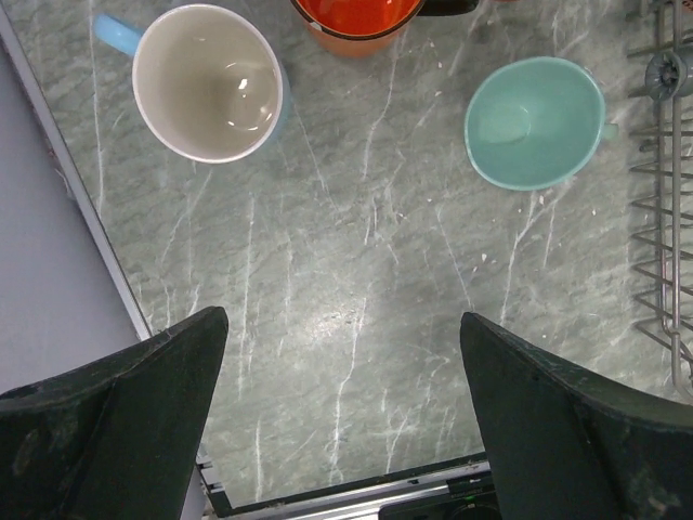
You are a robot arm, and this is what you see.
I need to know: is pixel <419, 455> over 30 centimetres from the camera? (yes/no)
yes
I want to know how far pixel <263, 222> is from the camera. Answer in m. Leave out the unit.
0.362
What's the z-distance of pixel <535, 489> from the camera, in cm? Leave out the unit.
9.0
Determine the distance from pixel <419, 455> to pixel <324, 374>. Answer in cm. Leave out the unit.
13.9
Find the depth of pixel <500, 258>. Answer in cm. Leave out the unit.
37.5
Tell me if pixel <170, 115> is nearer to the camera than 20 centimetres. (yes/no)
no
